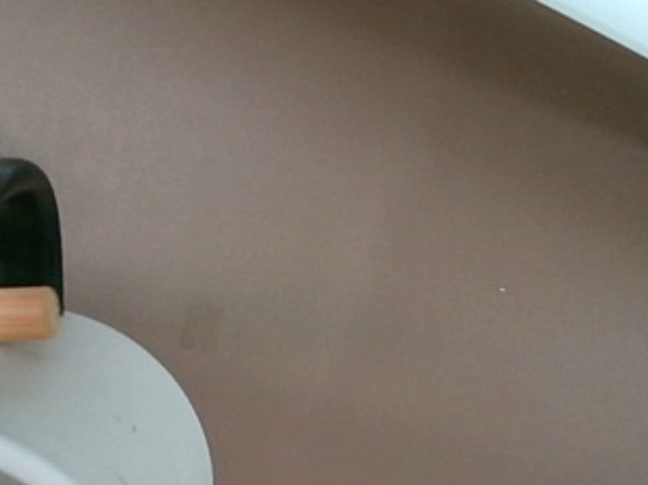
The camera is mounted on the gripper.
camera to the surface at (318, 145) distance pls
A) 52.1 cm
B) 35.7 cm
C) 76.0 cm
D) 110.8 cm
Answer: A
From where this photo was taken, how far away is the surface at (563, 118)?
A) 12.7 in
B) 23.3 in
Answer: B
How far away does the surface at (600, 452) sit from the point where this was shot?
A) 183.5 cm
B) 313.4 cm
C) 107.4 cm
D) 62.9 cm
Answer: D
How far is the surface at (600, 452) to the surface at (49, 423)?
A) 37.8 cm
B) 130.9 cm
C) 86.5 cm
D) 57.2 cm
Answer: D
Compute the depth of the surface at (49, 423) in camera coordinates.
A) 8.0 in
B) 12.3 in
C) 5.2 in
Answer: C
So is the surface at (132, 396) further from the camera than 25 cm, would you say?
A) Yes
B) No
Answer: B
